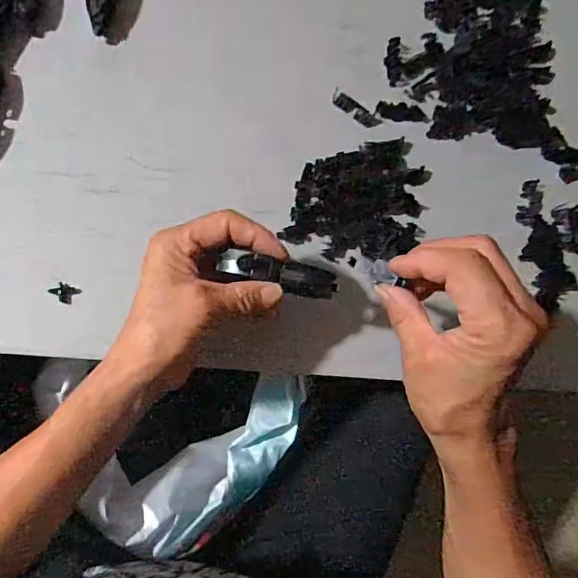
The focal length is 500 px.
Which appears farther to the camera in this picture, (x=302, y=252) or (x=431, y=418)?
(x=302, y=252)

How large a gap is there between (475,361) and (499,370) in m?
0.012

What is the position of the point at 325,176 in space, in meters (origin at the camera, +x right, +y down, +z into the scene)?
(0.023, -0.082, 0.394)

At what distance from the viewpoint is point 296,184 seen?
0.394m

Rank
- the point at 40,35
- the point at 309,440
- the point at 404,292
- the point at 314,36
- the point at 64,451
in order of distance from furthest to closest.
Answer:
the point at 309,440 → the point at 314,36 → the point at 40,35 → the point at 404,292 → the point at 64,451

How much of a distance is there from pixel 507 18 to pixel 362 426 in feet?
1.208

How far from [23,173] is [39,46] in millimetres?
97

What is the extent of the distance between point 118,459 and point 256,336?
29.6cm

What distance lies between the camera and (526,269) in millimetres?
428

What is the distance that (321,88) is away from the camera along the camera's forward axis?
0.414 metres

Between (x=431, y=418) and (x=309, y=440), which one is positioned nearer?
(x=431, y=418)

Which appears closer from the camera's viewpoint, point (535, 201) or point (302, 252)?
point (302, 252)

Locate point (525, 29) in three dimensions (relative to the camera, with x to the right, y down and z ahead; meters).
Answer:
(0.177, -0.197, 0.450)

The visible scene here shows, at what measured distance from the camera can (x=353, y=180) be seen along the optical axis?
396 mm

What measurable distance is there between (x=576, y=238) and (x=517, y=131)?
95mm

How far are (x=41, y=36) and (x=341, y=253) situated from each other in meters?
0.279

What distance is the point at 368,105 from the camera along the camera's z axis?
0.418m

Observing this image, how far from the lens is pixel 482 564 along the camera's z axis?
1.078 ft

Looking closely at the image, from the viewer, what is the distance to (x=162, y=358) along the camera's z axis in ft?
0.884

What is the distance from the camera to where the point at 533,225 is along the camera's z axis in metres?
0.430

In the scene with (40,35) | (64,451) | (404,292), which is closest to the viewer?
(64,451)

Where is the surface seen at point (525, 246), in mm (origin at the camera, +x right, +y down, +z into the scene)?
(179, -29, 430)

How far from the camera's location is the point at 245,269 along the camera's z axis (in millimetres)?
309
